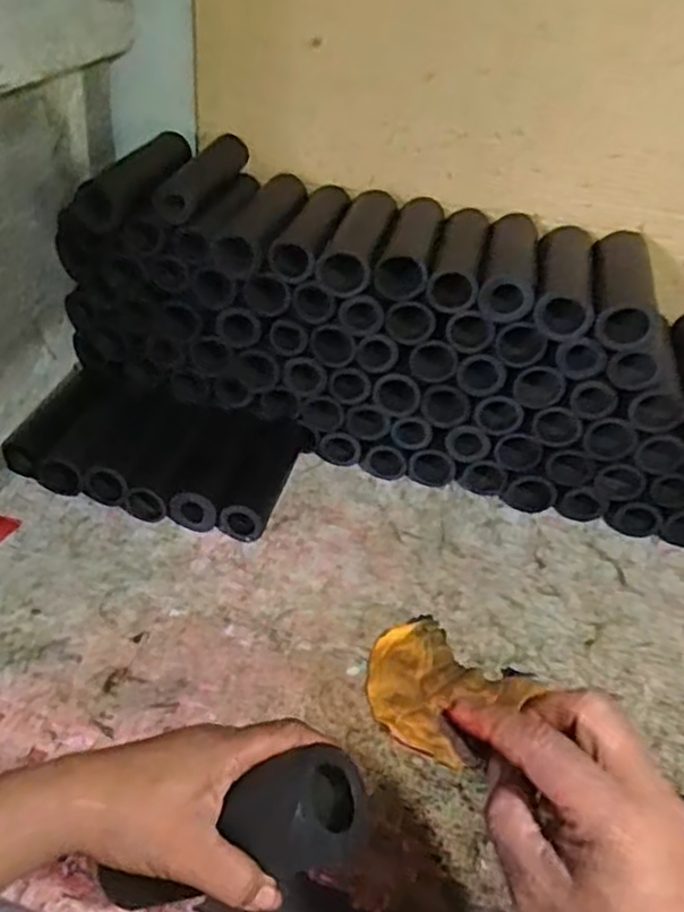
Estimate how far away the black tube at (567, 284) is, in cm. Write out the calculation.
Edges: (564, 226), (563, 341)
Actual size ≈ 12.7 cm
Apparent size = √((564 - 563)² + (341 - 226)²) = 115 px
Focal length ≈ 750 px
Depth = focal length × actual size / apparent size = 750 × 12.7 / 115 = 82.8 cm
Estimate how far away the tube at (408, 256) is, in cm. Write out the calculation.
Edges: (421, 198), (395, 302)
Actual size ≈ 12.4 cm
Apparent size = √((421 - 395)² + (302 - 198)²) = 107 px
Depth = focal length × actual size / apparent size = 750 × 12.4 / 107 = 86.9 cm
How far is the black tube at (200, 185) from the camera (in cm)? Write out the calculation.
Edges: (158, 216), (242, 141)
Actual size ≈ 13.3 cm
Apparent size = √((242 - 158)² + (216 - 141)²) = 113 px
Depth = focal length × actual size / apparent size = 750 × 13.3 / 113 = 88.3 cm
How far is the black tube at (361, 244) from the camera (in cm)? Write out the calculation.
Edges: (374, 191), (334, 296)
Actual size ≈ 13.0 cm
Apparent size = √((374 - 334)² + (296 - 191)²) = 112 px
Depth = focal length × actual size / apparent size = 750 × 13.0 / 112 = 87.1 cm
